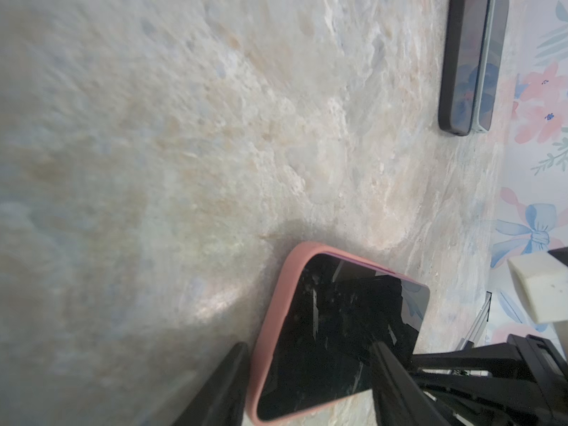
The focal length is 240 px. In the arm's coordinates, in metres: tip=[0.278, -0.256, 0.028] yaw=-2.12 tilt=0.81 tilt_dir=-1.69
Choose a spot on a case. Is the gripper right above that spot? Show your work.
Case: pixel (269, 313)
Where the gripper would land: (294, 346)
Gap right in the image: about -0.006 m
Gap up in the image: about 0.012 m
Image right, in the arm's axes = (cos(yaw), sin(yaw)) = (cos(-2.12), sin(-2.12)) = (-0.522, -0.853)
Image up, in the arm's axes = (-sin(yaw), cos(yaw)) = (0.853, -0.522)
Move = gap right * image right + gap up * image up = -0.006 * (-0.522, -0.853) + 0.012 * (0.853, -0.522) = (0.013, -0.001) m
Goal = tip + move = (0.278, -0.256) + (0.013, -0.001) = (0.291, -0.257) m
Distance to move = sqrt(0.013^2 + (-0.001)^2) = 0.013 m
Lined up (within 0.02 m)? 0.013 < 0.02, so yes
